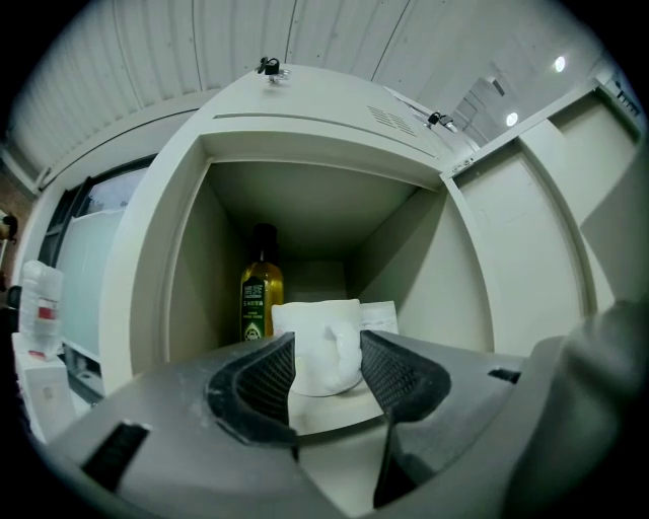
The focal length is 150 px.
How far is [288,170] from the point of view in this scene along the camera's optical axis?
0.164m

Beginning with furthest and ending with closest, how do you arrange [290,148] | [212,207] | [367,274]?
[367,274] → [212,207] → [290,148]

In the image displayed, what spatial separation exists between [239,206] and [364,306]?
0.737 ft

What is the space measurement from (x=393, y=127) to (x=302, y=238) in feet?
0.864

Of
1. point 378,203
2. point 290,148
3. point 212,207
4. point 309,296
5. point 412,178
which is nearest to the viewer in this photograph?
point 290,148

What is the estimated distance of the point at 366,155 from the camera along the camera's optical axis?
126mm

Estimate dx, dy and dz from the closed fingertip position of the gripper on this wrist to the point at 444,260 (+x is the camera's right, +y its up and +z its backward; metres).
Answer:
(0.145, 0.051, -0.056)

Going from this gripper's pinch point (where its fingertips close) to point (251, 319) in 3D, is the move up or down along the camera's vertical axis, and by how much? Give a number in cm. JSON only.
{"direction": "down", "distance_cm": 2.1}

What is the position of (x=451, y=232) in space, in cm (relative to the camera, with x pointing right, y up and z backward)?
(15.4, 3.1, -15.4)

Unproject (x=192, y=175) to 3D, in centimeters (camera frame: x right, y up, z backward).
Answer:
(-9.9, 6.1, -8.5)

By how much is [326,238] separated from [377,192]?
16.5cm

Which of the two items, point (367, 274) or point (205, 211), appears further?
point (367, 274)

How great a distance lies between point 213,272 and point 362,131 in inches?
9.45

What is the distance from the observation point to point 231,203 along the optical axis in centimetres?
19.7

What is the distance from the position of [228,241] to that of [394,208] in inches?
11.40

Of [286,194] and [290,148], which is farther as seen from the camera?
[286,194]

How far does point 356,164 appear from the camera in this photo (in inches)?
5.22

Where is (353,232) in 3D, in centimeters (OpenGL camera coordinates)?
(6.2, 5.5, -32.7)

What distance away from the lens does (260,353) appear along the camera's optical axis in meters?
0.063

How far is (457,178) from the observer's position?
133mm

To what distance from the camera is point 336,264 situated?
513 millimetres

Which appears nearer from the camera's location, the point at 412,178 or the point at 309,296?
the point at 412,178

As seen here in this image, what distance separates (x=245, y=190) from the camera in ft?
0.591

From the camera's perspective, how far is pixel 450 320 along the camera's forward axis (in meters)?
0.151

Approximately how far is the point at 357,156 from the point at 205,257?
0.200 metres

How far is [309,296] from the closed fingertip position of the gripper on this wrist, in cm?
36.6

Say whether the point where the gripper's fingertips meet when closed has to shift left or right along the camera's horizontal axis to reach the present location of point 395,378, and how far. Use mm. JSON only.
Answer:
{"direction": "right", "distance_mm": 27}
